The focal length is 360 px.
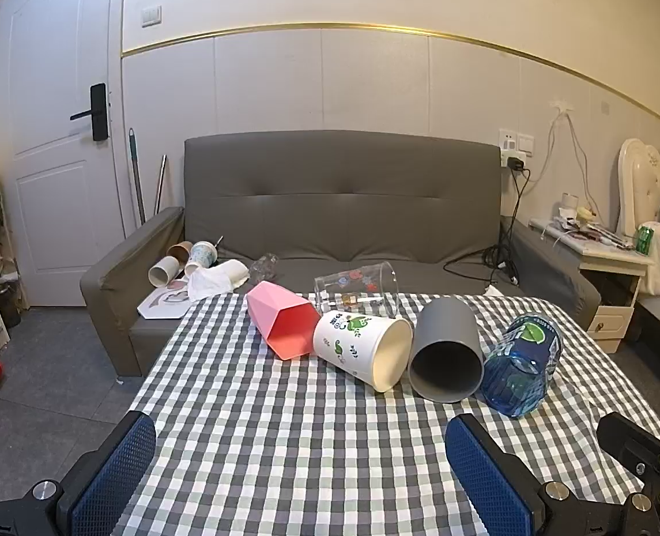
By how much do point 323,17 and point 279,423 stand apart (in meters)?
1.33

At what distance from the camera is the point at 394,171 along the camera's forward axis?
118.0cm

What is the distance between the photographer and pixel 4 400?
83.2cm

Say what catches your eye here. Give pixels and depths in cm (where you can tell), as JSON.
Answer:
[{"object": "pink faceted cup", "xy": [282, 324], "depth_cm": 35.6}, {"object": "clear glass", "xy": [355, 282]}, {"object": "nightstand", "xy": [600, 271], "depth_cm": 106.1}, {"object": "checked table", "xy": [289, 473], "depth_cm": 23.1}, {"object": "grey sofa", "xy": [342, 220], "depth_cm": 120.9}, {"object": "blue transparent cup", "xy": [523, 365]}]

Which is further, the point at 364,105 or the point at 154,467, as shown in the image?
the point at 364,105

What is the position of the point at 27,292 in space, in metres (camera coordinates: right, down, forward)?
(-1.659, 0.072, 1.434)

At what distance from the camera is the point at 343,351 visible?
323 millimetres

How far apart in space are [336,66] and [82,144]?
1.09 m

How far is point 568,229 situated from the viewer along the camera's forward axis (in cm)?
115.0

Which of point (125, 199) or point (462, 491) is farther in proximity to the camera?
point (125, 199)

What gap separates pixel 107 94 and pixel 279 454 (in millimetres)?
1515

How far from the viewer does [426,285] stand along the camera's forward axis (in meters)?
1.05

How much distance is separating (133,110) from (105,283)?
0.81m

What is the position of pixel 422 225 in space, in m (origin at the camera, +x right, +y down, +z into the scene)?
(0.324, -0.152, 1.211)

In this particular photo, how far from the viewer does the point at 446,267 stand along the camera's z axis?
1.18m

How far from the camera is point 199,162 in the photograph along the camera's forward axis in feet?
3.85

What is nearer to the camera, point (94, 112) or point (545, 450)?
point (545, 450)

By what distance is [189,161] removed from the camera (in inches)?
46.18
